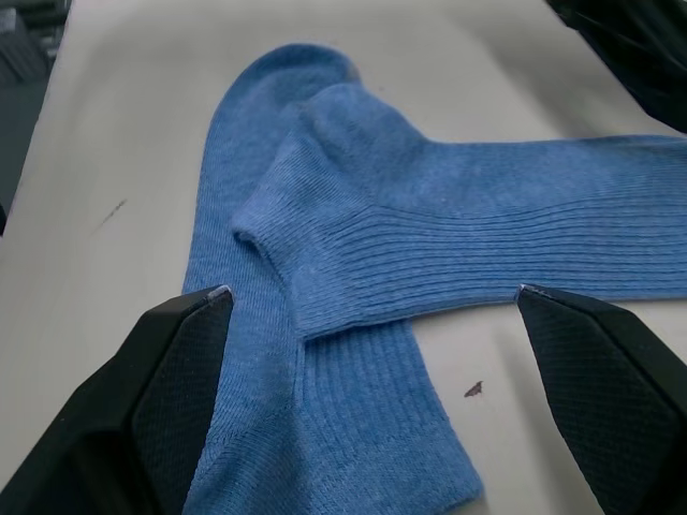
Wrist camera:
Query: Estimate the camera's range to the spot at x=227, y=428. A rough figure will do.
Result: 0.11 metres
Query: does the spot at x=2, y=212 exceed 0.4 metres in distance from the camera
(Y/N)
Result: N
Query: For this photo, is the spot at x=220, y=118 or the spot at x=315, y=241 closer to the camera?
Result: The spot at x=315, y=241
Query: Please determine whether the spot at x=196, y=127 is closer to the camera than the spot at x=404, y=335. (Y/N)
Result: N
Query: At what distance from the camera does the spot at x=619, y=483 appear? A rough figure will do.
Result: 0.07 metres
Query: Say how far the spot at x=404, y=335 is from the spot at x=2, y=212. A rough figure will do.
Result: 0.16 metres
